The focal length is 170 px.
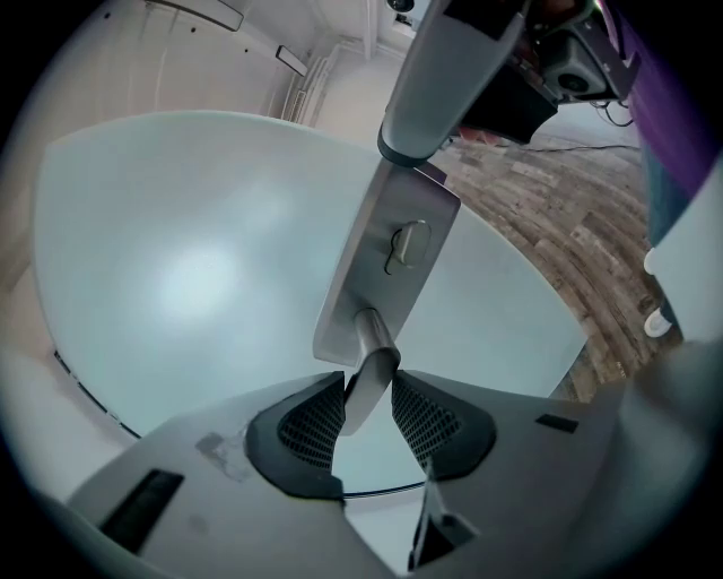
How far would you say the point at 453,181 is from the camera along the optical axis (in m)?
1.722

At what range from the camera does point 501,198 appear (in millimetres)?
1064

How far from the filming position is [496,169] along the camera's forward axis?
1134mm

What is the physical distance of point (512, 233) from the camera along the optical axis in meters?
0.938

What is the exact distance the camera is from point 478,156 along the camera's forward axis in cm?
136.9
